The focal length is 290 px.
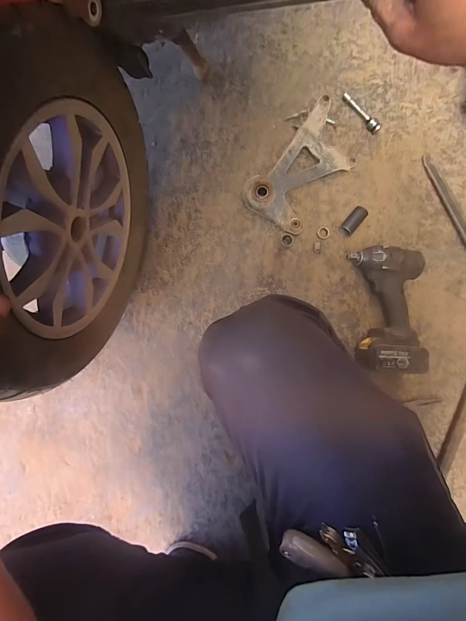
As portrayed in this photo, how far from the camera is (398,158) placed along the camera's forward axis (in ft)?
2.125

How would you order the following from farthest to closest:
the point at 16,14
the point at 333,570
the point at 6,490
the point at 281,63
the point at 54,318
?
1. the point at 281,63
2. the point at 6,490
3. the point at 54,318
4. the point at 333,570
5. the point at 16,14

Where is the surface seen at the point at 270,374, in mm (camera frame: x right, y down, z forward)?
(37, 62, 283)

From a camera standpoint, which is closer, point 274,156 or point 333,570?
point 333,570

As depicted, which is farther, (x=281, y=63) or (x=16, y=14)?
(x=281, y=63)

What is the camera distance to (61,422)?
0.564 m

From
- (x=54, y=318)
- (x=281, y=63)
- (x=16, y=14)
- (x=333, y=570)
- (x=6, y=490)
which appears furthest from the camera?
(x=281, y=63)

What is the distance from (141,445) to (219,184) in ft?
1.804

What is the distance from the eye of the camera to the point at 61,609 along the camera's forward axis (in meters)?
0.286

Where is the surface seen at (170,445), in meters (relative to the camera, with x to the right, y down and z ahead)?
(-0.123, 0.266, 0.580)

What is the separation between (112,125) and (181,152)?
249 mm

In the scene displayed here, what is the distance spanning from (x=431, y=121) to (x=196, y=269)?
62.1 cm

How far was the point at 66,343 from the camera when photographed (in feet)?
1.207

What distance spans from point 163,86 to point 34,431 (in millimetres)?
733

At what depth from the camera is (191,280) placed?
594 mm

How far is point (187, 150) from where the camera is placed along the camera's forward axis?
1.981 feet

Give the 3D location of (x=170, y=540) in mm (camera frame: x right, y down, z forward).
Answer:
(-122, 450, 573)

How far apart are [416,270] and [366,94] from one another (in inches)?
16.05

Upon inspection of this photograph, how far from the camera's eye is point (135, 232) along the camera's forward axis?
514mm

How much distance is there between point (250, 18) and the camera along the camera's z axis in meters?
0.635

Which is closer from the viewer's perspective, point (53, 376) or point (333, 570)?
point (333, 570)

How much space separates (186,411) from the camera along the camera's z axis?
587 mm

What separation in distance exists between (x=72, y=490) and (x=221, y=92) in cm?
85.7
